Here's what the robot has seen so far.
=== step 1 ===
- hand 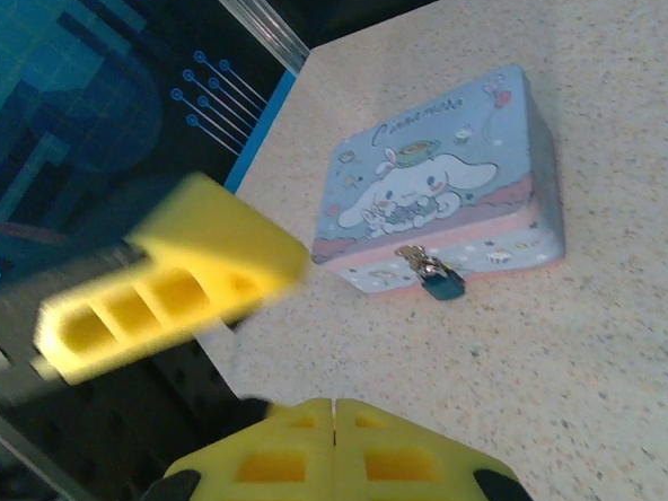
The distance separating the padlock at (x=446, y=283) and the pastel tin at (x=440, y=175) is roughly 0.08 m.
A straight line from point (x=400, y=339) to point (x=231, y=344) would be 0.23 m long.
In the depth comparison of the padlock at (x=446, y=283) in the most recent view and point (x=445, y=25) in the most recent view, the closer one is the padlock at (x=446, y=283) in the most recent view.
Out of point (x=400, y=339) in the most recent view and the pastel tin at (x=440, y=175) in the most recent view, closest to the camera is the pastel tin at (x=440, y=175) in the most recent view.
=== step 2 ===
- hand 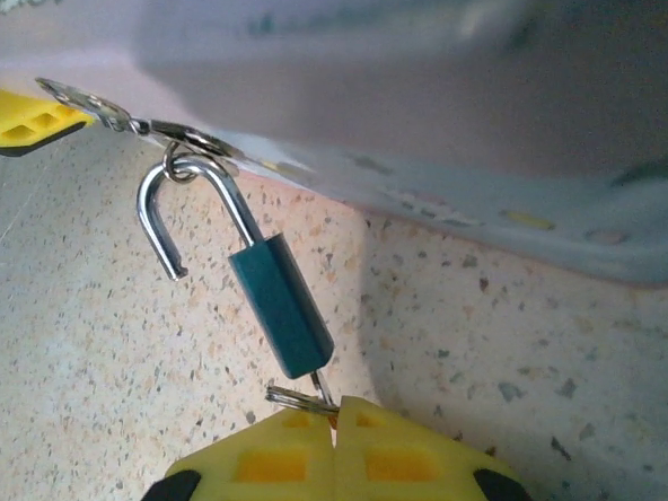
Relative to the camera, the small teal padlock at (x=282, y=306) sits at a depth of 0.08 m.
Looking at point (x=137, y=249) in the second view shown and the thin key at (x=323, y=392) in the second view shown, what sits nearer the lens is the thin key at (x=323, y=392) in the second view shown.
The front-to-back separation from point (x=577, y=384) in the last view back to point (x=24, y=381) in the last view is 0.15 m.
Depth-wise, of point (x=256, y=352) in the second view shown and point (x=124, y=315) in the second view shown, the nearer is point (x=256, y=352) in the second view shown.
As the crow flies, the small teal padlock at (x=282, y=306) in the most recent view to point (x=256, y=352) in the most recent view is 0.05 m.
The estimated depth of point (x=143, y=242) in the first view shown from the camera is 0.09 m.
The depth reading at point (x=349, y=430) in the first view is 0.08 m.
